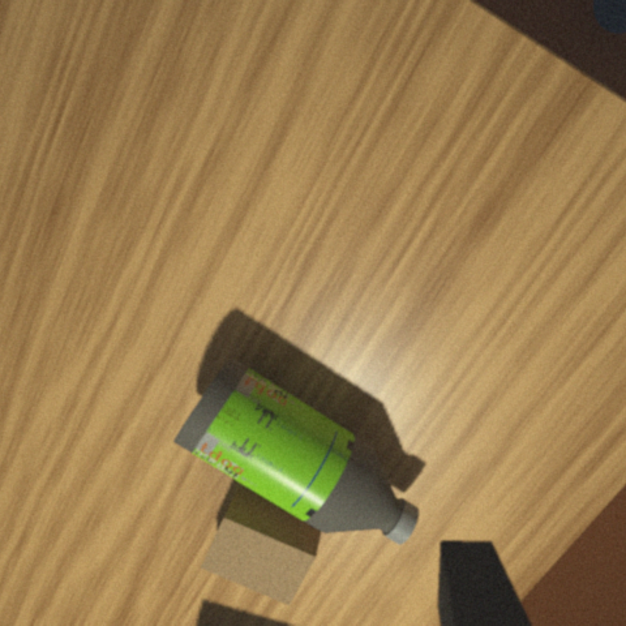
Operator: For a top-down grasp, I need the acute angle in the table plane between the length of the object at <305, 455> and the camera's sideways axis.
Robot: 32 deg.
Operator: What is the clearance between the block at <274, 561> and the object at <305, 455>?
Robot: 3cm.
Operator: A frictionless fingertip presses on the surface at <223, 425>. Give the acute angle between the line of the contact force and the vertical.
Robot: 21 deg.
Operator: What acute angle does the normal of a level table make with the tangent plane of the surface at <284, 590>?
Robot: 90 deg.
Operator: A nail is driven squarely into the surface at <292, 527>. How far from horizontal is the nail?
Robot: 0 deg.
